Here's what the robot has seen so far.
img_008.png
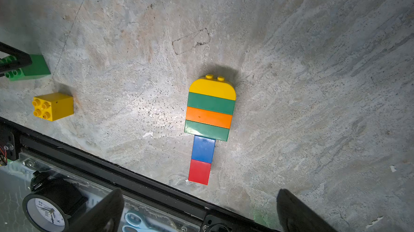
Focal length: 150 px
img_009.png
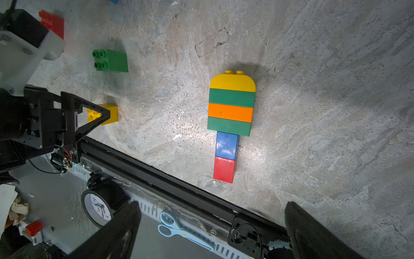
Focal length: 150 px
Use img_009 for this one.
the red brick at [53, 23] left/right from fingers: 0.32 m to the left
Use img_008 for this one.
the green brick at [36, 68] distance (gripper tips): 0.33 m
